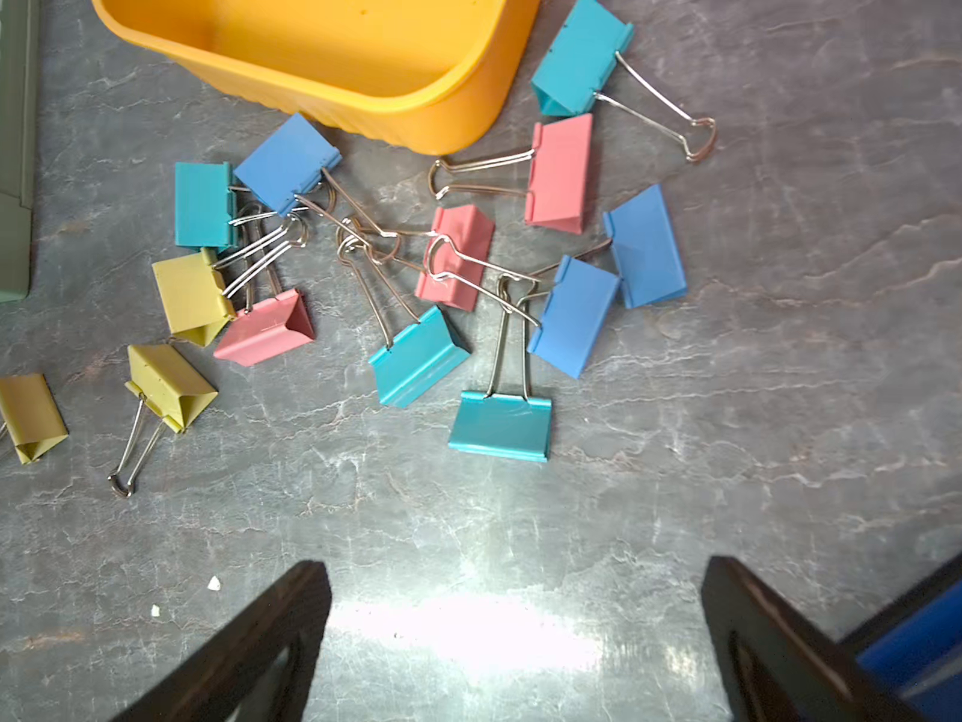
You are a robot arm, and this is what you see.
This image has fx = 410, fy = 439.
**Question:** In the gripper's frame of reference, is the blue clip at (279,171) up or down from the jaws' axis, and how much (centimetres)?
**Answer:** You'd move 7.2 centimetres up.

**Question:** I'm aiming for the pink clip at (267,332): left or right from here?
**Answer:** Looks like left.

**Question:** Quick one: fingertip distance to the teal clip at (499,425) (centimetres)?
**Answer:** Roughly 12.3 centimetres.

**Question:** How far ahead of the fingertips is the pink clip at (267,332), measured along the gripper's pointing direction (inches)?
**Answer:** Roughly 6.2 inches.

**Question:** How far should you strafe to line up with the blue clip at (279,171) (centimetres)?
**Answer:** 14.3 centimetres to the left, more or less.

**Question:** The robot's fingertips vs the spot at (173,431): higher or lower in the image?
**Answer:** The robot's fingertips are lower in the image.

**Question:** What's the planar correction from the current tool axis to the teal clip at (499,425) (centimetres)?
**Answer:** Move the gripper 0.7 centimetres to the left and 4.0 centimetres down.

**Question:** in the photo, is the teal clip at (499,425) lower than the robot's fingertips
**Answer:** No.

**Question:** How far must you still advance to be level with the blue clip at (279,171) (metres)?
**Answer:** I'd say 0.203 metres.

